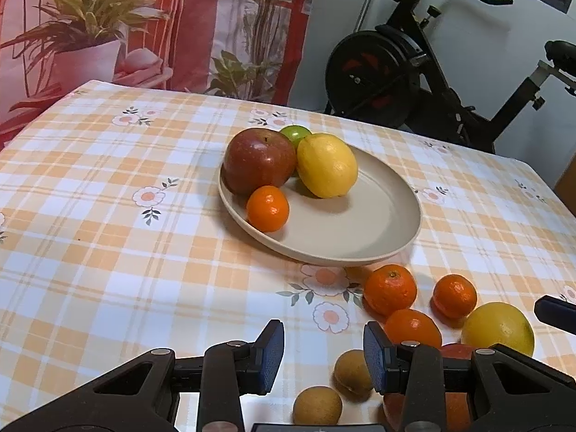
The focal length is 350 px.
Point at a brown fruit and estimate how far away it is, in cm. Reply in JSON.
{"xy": [260, 156], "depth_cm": 28.0}
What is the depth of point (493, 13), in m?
1.08
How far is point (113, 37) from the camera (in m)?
0.46
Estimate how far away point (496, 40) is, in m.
1.14
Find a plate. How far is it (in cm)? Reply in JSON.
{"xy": [362, 227], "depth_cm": 32.3}
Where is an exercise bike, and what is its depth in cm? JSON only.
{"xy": [375, 69], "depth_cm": 128.9}
